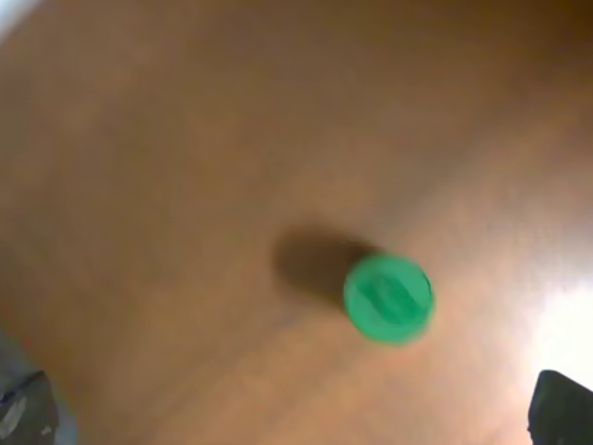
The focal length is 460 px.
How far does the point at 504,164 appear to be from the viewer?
1.385 feet

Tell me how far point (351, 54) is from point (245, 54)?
4.06 inches

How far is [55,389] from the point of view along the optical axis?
17.71 inches

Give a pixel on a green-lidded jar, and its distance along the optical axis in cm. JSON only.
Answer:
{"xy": [388, 299], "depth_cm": 34.4}

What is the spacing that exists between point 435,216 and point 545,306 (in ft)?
0.420

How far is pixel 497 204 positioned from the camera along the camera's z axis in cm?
42.1

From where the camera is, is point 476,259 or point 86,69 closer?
point 476,259

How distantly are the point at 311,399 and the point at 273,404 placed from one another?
37 millimetres

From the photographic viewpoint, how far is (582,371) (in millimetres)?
407

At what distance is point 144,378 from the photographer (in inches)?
17.41

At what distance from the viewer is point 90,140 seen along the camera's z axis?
46.1 centimetres

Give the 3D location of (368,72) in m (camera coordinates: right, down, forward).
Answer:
(0.069, -0.143, 0.439)

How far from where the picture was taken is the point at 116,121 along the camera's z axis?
1.508 feet

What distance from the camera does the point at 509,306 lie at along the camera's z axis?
41.6cm

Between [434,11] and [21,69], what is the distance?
0.420 m

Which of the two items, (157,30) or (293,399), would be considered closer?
(293,399)

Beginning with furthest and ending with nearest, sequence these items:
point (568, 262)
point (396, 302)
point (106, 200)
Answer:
point (106, 200), point (568, 262), point (396, 302)

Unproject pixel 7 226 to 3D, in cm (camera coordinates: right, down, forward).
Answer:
(-29.5, 0.4, 46.4)
